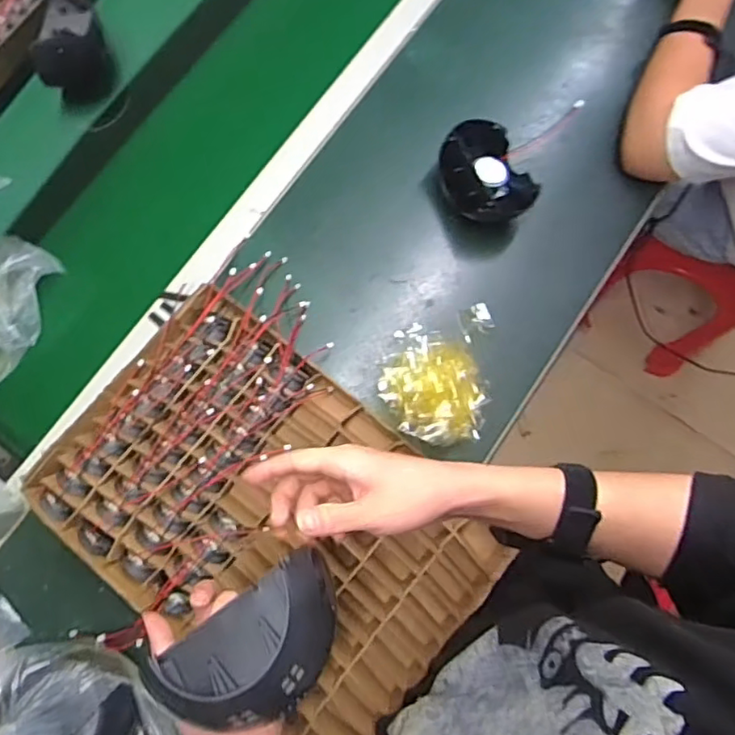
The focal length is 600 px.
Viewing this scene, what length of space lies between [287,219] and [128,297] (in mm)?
276

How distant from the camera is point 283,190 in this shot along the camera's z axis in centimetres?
76.7

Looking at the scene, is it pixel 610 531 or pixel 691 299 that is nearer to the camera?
pixel 610 531

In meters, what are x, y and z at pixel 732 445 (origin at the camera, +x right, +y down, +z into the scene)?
(0.820, 0.171, 1.461)

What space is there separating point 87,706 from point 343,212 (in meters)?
0.62

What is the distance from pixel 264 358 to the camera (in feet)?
2.23

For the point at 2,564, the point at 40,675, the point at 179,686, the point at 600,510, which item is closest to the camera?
the point at 179,686

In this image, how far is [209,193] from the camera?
88.1cm

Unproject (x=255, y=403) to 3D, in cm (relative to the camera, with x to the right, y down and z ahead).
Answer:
(-12.9, 3.9, 66.8)

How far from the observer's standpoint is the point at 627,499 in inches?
16.74

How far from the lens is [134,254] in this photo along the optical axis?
84.7cm

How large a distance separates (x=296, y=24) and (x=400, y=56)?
158 millimetres

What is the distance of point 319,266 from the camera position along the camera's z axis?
0.77 meters

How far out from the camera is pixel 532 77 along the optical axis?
2.786 feet

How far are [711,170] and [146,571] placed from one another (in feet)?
2.52

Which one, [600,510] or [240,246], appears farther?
[240,246]

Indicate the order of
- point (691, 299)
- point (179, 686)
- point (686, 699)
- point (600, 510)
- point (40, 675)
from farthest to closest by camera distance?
point (691, 299) > point (40, 675) > point (600, 510) > point (179, 686) > point (686, 699)

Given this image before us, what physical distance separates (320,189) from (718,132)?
45.9 cm

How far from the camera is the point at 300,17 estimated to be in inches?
32.58

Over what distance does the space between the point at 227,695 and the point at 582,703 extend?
196mm

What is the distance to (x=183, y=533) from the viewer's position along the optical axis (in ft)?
2.10

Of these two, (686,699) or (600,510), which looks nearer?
(686,699)

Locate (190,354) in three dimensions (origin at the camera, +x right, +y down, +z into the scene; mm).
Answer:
(-206, -16, 673)
